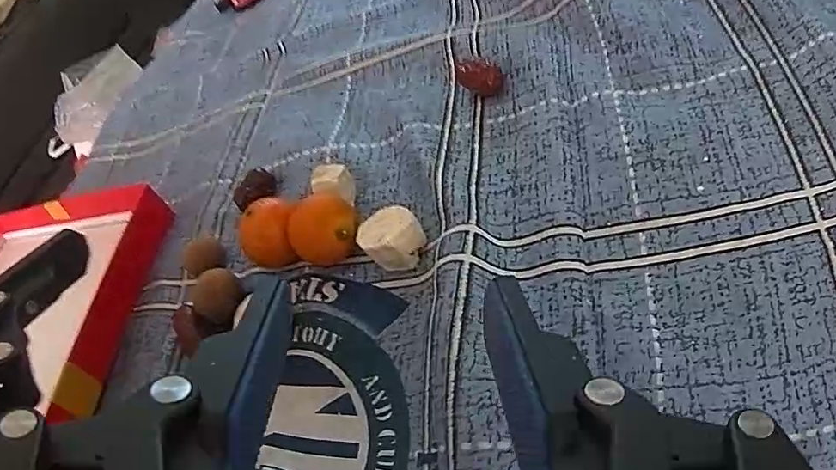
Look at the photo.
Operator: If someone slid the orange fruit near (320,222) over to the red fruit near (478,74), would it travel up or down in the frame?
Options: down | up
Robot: up
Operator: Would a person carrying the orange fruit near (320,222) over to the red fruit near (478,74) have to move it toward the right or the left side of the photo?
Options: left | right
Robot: right
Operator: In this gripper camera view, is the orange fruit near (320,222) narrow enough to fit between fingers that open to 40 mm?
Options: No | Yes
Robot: Yes
